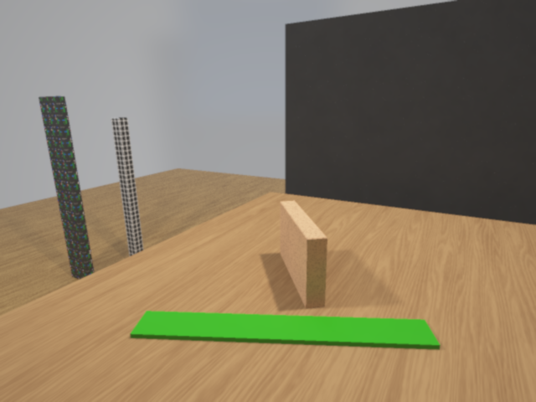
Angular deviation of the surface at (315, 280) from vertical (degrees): 0
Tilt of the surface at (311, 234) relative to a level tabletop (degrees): 2
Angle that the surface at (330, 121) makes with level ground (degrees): 90
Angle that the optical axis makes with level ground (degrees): 16
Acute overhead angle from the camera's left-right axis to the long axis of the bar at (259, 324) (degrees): 4
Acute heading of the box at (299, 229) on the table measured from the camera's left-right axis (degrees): 81
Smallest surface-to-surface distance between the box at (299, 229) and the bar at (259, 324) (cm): 1.7
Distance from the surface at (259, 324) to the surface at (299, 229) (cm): 9.4
